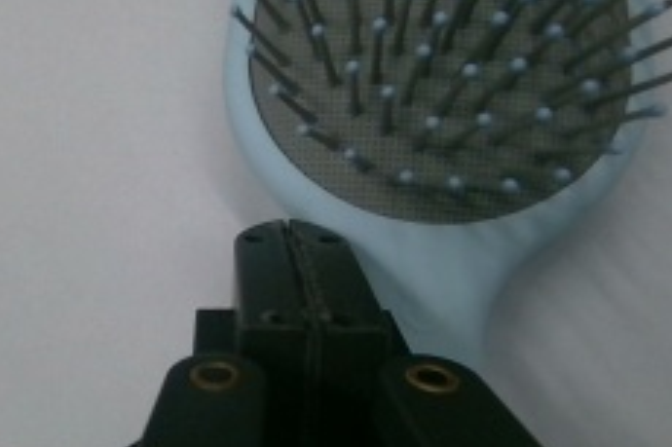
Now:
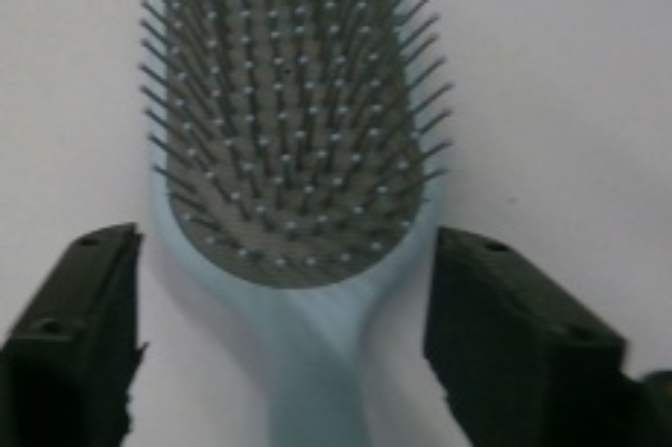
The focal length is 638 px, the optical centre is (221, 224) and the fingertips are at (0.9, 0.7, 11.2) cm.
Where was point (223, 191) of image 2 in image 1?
[330, 66]
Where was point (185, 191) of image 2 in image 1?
[275, 60]
